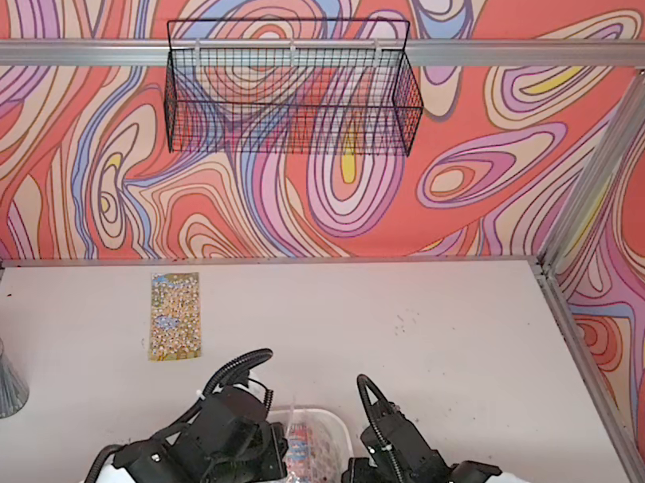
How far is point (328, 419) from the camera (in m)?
0.933
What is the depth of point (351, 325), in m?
1.119
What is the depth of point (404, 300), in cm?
116.8
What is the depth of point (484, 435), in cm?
97.7
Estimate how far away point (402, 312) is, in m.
1.144
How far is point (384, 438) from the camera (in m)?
0.673
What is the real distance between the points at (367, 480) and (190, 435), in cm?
29.9
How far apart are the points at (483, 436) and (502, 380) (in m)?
0.135
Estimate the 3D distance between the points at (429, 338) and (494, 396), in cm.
15.6
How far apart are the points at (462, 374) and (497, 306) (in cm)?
19.0
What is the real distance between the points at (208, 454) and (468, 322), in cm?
72.4
